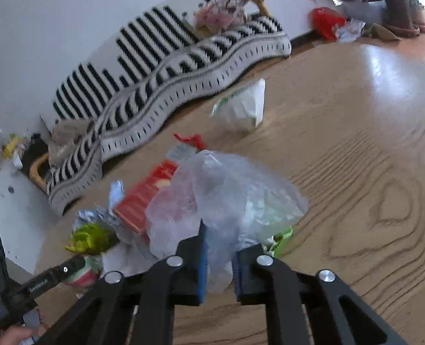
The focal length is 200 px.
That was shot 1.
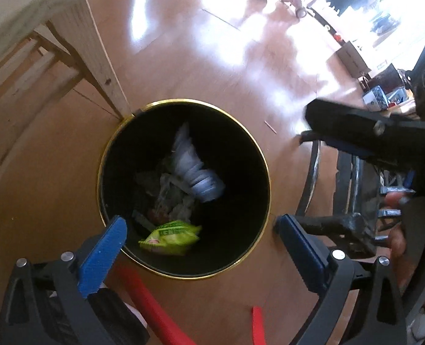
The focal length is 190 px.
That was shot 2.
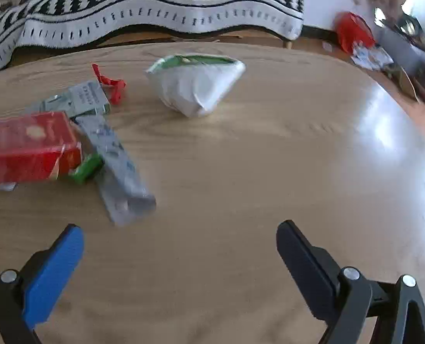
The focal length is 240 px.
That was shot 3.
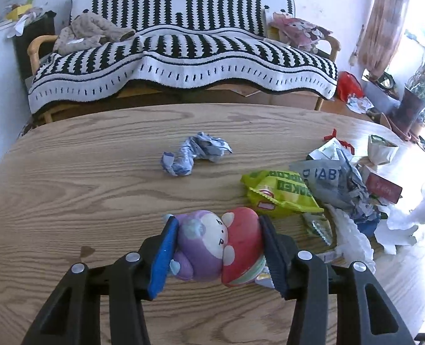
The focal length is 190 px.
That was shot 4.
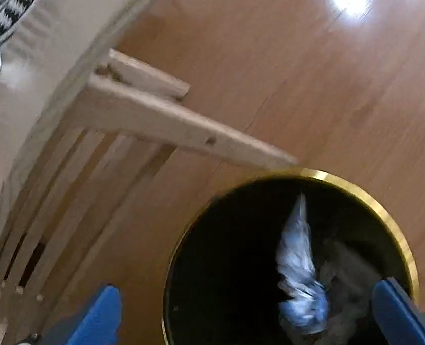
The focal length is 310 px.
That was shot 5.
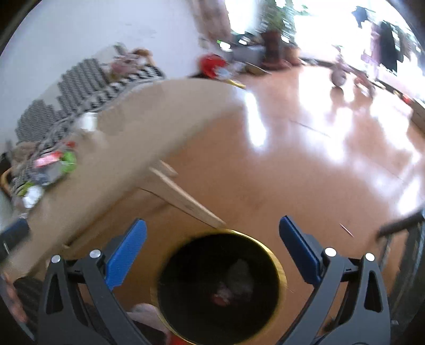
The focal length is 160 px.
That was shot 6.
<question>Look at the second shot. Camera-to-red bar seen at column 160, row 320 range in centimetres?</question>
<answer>29.1 centimetres.</answer>
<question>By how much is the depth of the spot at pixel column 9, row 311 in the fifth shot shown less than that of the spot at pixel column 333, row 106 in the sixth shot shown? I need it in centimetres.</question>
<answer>34.5 centimetres.</answer>
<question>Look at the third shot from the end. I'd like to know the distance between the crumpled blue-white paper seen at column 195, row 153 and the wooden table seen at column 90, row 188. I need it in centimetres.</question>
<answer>14.9 centimetres.</answer>
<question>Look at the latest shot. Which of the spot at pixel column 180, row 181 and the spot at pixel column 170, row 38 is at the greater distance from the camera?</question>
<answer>The spot at pixel column 170, row 38.</answer>
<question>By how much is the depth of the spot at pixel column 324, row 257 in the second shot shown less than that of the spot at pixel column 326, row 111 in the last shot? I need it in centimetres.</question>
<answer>90.3 centimetres.</answer>
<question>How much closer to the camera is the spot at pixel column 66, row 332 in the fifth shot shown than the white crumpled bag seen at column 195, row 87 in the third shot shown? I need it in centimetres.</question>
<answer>11.0 centimetres.</answer>
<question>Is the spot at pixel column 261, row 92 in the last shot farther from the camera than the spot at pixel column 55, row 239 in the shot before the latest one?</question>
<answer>Yes.</answer>
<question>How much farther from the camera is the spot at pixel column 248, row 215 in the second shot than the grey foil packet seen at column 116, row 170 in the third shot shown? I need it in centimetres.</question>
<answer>17.7 centimetres.</answer>
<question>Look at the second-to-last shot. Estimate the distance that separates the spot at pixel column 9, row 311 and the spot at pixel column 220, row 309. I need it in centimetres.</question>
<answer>67.3 centimetres.</answer>
